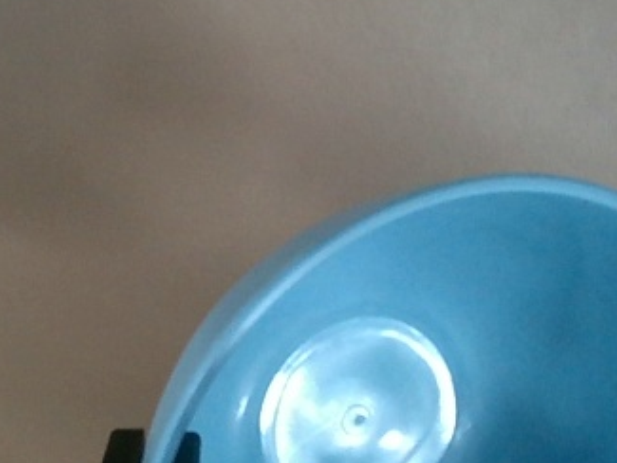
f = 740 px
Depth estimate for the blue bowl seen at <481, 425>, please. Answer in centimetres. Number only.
21.0
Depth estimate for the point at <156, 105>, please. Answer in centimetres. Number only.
32.4
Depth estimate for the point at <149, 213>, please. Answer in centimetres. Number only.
34.4
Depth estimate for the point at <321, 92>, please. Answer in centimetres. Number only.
33.5
